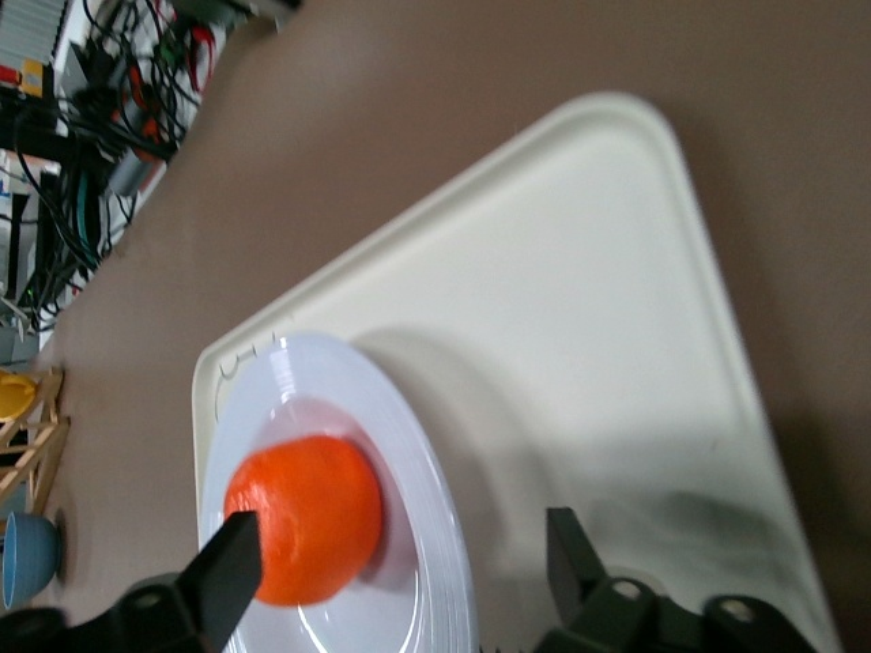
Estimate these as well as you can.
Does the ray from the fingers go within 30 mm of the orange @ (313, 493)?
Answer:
no
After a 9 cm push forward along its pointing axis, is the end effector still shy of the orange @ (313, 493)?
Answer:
no
